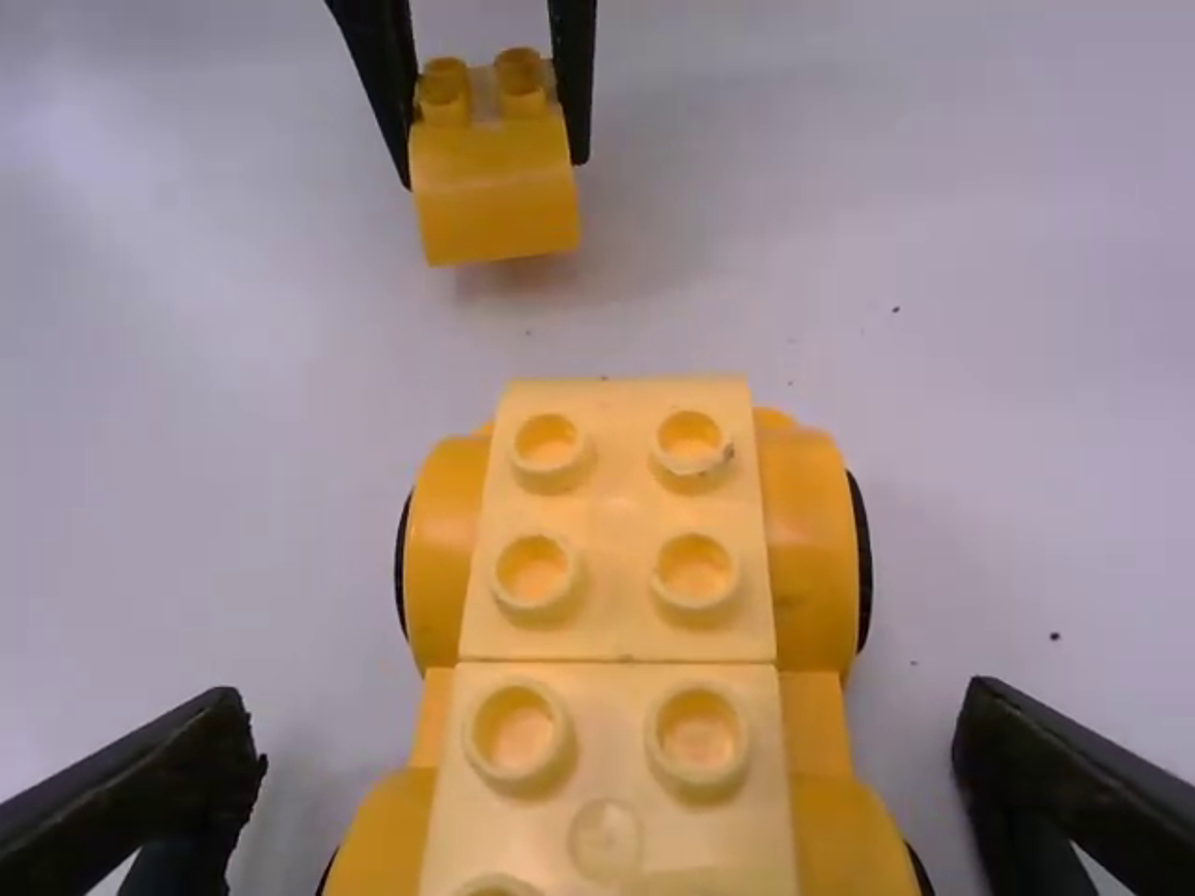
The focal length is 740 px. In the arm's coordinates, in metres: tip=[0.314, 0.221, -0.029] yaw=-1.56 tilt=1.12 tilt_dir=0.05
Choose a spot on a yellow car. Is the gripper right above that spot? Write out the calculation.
Yellow car: at (626, 626)
Where the gripper would land: (605, 725)
Gap right in the picture ≈ 0.004 m
Gap up in the picture ≈ 0.001 m
Picture right, in the arm's axes = (cos(yaw), sin(yaw)) = (cos(-1.56), sin(-1.56)) = (0.011, -1.000)
Picture up, in the arm's axes = (-sin(yaw), cos(yaw)) = (1.000, 0.011)
Move = gap right · picture right + gap up · picture up = 0.004 · (0.011, -1.000) + 0.001 · (1.000, 0.011) = (0.001, -0.004) m
New position = tip + move = (0.314, 0.221) + (0.001, -0.004) = (0.315, 0.217) m
Length of the move = √(0.001² + (-0.004)²) = 0.004 m
Lined up (within 0.02 m)? 0.004 < 0.02, so yes
